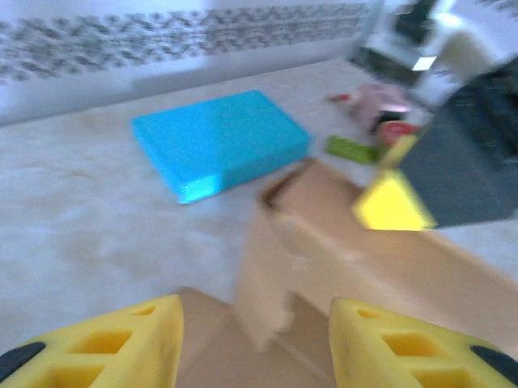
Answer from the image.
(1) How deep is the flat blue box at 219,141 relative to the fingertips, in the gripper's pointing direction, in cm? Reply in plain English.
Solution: Ignoring sideways offset, the flat blue box at 219,141 is ahead of the fingertips along the tool axis by 30.7 centimetres.
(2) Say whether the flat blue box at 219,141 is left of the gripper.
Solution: Yes.
